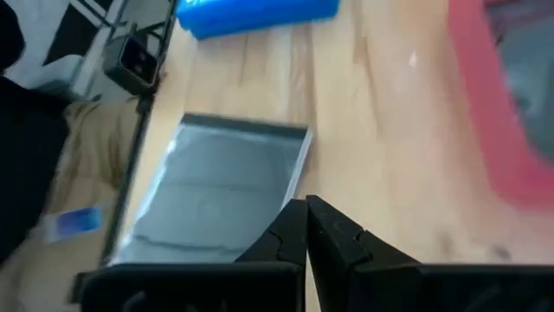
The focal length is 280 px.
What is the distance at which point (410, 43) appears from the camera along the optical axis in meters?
0.229

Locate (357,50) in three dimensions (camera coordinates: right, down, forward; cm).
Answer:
(6.9, -9.3, 24.6)

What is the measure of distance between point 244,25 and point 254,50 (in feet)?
0.113

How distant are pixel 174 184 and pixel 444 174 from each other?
0.200 m

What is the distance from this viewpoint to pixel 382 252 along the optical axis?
0.207 feet

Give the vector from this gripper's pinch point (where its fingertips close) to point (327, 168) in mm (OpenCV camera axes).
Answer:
(26, -10, 101)

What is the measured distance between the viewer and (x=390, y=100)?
214 millimetres

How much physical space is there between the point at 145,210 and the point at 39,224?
0.534 meters

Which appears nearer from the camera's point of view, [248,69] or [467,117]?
[467,117]

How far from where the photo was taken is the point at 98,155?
0.652m

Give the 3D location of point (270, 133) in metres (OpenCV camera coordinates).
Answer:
(-0.006, -0.019, 0.231)

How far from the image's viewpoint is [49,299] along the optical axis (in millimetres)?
507

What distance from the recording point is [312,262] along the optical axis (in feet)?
0.298

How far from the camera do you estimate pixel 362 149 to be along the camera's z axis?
20.7 centimetres

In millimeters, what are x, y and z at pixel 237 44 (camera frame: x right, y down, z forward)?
(-45, -124, 312)

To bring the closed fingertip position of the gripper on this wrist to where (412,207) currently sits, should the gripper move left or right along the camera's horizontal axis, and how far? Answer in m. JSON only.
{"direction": "right", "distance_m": 0.075}

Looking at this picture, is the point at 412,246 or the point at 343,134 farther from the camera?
the point at 343,134

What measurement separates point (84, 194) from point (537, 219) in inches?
28.02

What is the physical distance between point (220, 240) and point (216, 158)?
6.8 centimetres

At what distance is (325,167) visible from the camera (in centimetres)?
21.2

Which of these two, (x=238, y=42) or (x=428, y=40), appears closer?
(x=428, y=40)

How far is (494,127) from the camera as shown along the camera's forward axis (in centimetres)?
17.7

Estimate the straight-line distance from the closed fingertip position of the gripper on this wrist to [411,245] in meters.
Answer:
0.099

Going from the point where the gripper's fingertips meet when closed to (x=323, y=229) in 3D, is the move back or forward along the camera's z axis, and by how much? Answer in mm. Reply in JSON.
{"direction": "back", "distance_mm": 31}

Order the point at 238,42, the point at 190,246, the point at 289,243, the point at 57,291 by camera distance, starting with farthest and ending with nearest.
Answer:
the point at 57,291 > the point at 238,42 > the point at 190,246 > the point at 289,243

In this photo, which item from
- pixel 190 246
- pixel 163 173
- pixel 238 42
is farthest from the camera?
pixel 238 42

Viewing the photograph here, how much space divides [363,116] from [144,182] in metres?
0.211
